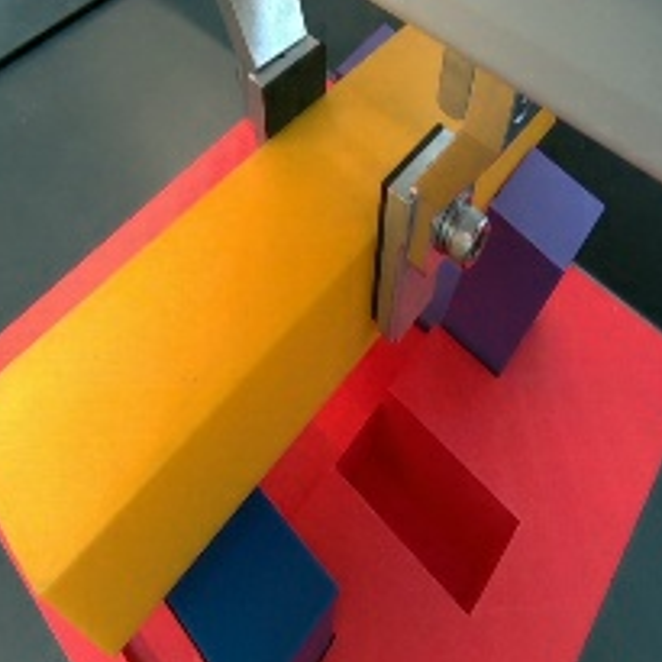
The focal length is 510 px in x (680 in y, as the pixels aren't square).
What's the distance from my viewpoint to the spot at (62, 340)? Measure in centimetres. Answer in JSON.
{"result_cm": 10.1}

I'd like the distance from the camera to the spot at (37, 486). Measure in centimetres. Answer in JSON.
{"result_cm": 8.6}

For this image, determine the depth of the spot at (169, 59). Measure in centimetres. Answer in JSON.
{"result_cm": 38.2}

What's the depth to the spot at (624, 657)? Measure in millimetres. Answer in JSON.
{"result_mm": 217}

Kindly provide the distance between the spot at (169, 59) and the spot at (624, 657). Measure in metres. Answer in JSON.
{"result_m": 0.397}

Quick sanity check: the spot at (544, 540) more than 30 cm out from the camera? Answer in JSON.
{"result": false}

